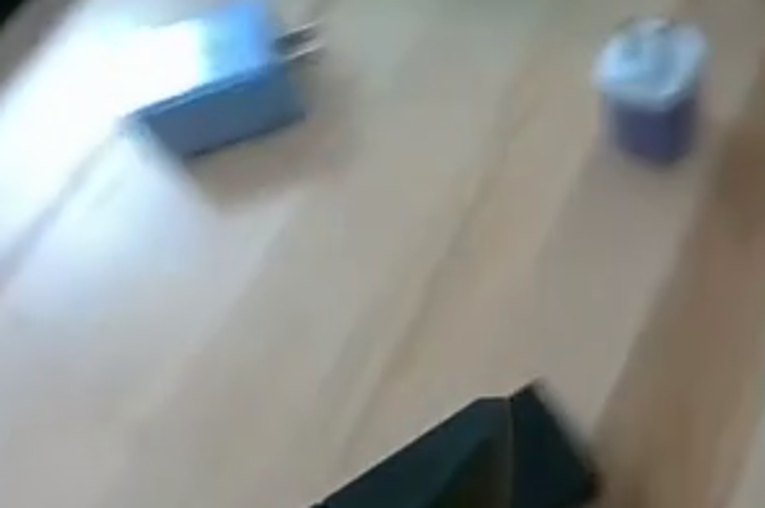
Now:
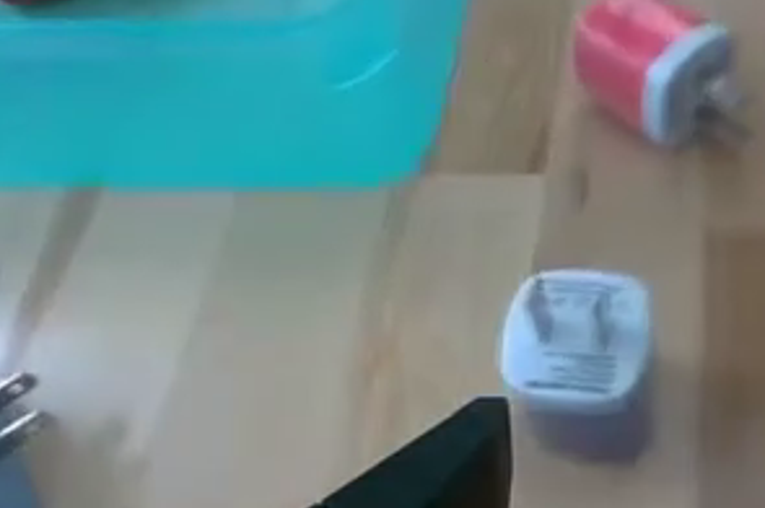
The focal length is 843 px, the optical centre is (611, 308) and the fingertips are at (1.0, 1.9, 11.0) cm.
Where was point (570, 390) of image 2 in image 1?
[635, 86]
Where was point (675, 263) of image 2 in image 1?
[739, 60]
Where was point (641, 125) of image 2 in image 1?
out of view
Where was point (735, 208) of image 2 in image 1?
out of view
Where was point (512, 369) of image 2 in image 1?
[603, 67]
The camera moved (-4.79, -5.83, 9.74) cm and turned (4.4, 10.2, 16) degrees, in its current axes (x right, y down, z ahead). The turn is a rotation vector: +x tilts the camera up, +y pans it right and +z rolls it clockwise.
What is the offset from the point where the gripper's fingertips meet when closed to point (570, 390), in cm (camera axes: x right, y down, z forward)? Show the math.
Match in image 1: (635, 86)
Lens distortion: small
With the camera's turn undone = (635, 86) rotated by (-4.4, -10.2, -16) degrees = (433, 173)
Shift in y = 173 - 390 = -217 px
Pixels from centre = 173 - 308 = -135 px
Depth = (focal length · move down - pixels from centre · move ahead) / shift = (843 · (-5.83) - (-135) · 9.74) / (-217) = (-4914.69 - (-1314.9)) / (-217) = -3599.79 / (-217) = 16.6 cm
Right of the camera = (x - centre x) · depth / focal length = (570 - 611) · 16.6 / 843 = -0.8 cm
Down from the camera = (y - centre y) · depth / focal length = (390 - 308) · 16.6 / 843 = 1.6 cm
From the fingertips = (right, down, depth) - fingertips = (-0.8, 1.6, 16.6) - (1.0, 1.9, 11.0) = (-1.8, -0.3, 5.6) cm
Between the fingers? no
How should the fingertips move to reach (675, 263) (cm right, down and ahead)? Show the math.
Match in image 1: (739, 60)
Lens distortion: small
With the camera's turn undone = (739, 60) rotated by (-4.4, -10.2, -16) degrees = (526, 125)
Shift in x = 526 - 675 = -149 px
Pixels from centre = 526 - 611 = -85 px
Depth = (focal length · move right - pixels from centre · move ahead) / shift = (843 · (-4.79) - (-85) · 9.74) / (-149) = (-4037.97 - (-827.9)) / (-149) = -3210.07 / (-149) = 21.5 cm
Right of the camera = (x - centre x) · depth / focal length = (675 - 611) · 21.5 / 843 = 1.6 cm
Down from the camera = (y - centre y) · depth / focal length = (263 - 308) · 21.5 / 843 = -1.1 cm
From the fingertips = (right, down, depth) - fingertips = (1.6, -1.1, 21.5) - (1.0, 1.9, 11.0) = (0.6, -3.0, 10.5) cm
Between the fingers? no
